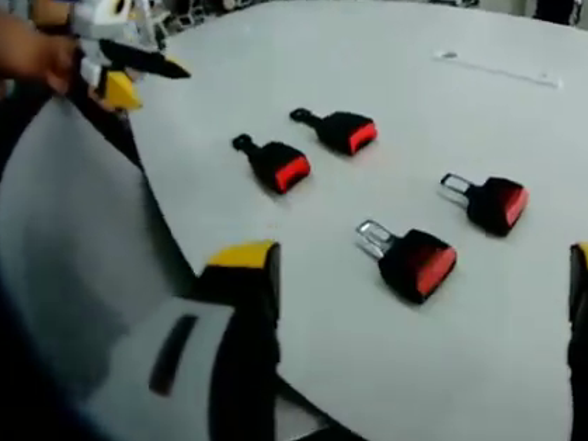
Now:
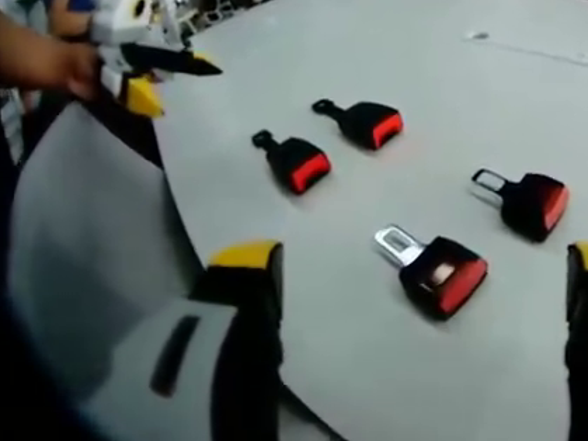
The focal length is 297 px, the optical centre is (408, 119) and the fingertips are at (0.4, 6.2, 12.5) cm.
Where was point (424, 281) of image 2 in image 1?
[401, 269]
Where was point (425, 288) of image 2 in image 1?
[402, 275]
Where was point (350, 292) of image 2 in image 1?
[334, 281]
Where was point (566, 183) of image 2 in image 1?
[524, 185]
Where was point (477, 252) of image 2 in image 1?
[447, 242]
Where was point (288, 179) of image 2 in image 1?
[270, 179]
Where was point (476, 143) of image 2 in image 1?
[443, 152]
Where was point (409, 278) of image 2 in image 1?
[387, 267]
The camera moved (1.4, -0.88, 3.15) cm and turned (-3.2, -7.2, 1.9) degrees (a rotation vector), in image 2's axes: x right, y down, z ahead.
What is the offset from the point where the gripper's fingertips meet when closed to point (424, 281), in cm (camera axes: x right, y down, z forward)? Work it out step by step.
Match in image 1: (401, 269)
Lens distortion: too large to triangulate
Depth by eye ≈ 17.6 cm
Right of the camera ≈ 1.1 cm
Down from the camera ≈ 10.7 cm
Offset = (right, down, depth) - fingertips = (1.1, 10.7, 17.6) - (0.4, 6.2, 12.5) = (0.7, 4.5, 5.1) cm
Between the fingers? no
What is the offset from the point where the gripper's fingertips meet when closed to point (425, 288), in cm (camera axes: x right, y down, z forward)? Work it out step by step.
Match in image 1: (402, 275)
Lens distortion: too large to triangulate
Depth by eye ≈ 17.2 cm
Right of the camera ≈ 1.1 cm
Down from the camera ≈ 11.0 cm
Offset = (right, down, depth) - fingertips = (1.1, 11.0, 17.2) - (0.4, 6.2, 12.5) = (0.7, 4.8, 4.7) cm
Between the fingers? no
